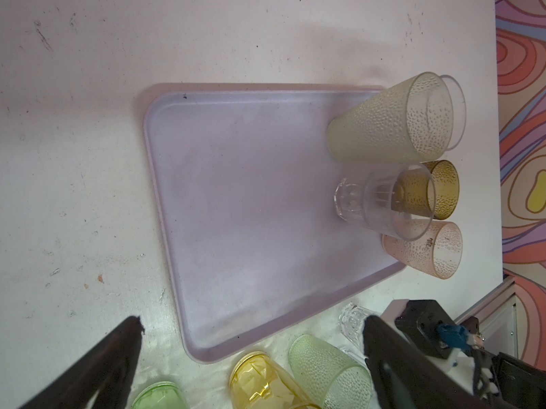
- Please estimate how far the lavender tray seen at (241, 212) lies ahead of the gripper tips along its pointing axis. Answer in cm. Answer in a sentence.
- The approach depth from the fingertips to the lavender tray is about 17.0 cm.
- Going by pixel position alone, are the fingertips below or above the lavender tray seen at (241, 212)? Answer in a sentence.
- The fingertips appear below the lavender tray seen at (241, 212) in the picture.
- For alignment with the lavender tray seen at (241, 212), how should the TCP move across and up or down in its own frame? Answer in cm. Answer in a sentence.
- To line the gripper up with the lavender tray seen at (241, 212) in its own frame, it should move 1.1 cm to the left and 4.3 cm down.
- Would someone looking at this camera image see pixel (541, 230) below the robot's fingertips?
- No.
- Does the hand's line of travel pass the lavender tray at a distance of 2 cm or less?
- No.
